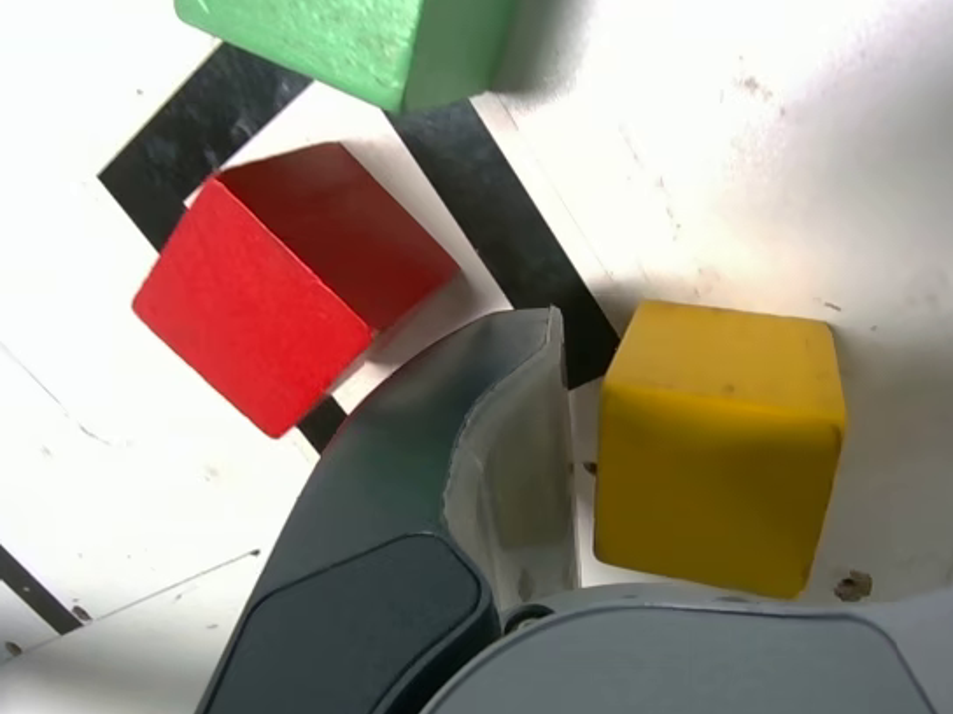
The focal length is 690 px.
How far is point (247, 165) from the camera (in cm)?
12.6
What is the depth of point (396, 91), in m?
0.102
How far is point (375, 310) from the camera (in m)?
0.128
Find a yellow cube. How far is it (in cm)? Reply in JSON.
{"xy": [719, 450], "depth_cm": 11.3}
